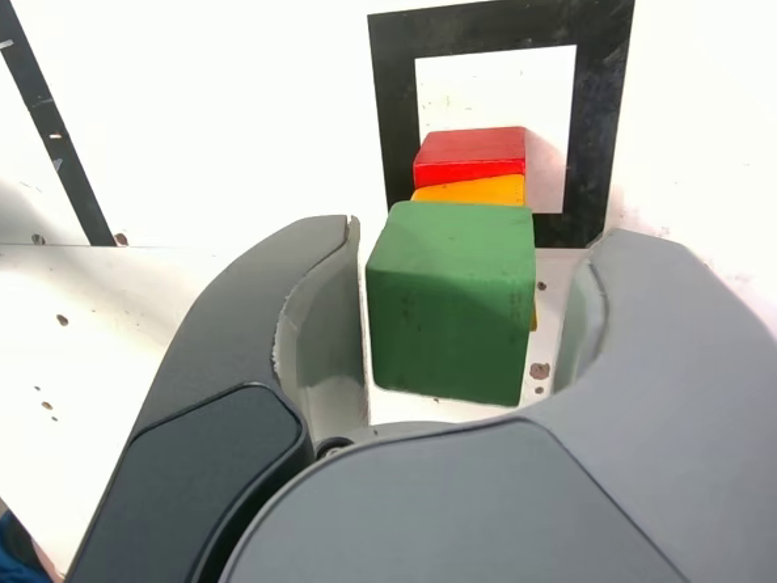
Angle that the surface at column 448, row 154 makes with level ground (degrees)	89°
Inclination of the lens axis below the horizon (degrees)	53°
